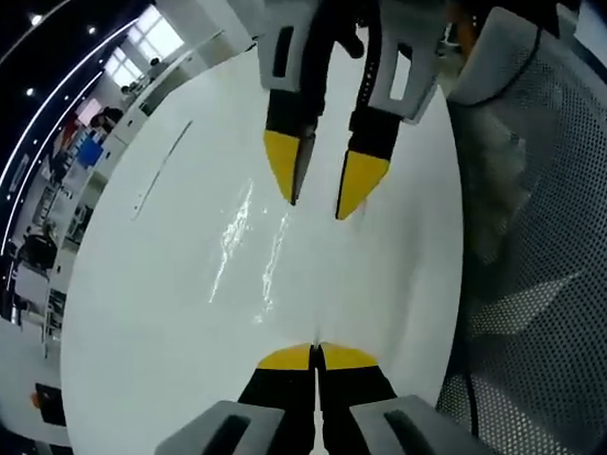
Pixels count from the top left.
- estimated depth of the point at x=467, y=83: 0.189 metres
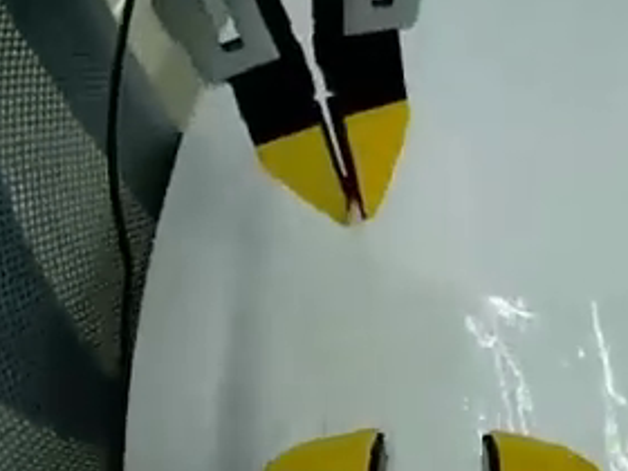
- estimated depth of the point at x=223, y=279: 0.218 metres
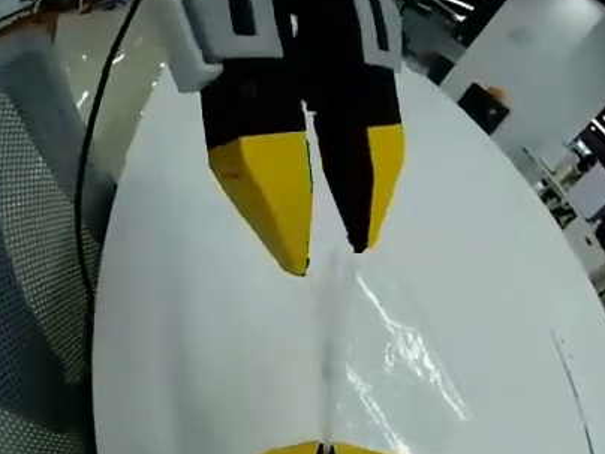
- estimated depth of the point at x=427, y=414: 0.197 metres
